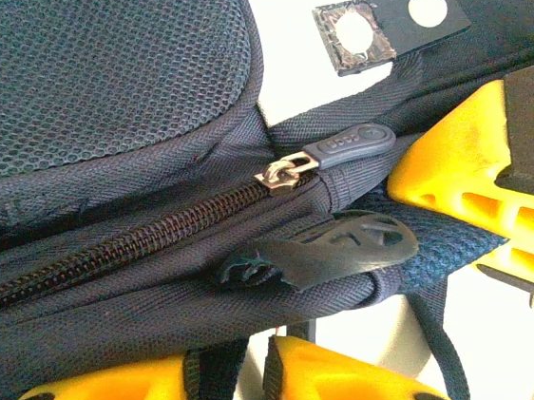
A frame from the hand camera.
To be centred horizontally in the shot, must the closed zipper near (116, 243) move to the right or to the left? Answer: right
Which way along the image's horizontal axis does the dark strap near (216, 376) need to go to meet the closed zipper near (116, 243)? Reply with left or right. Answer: left
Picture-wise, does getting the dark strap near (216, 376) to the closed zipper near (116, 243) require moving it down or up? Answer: up
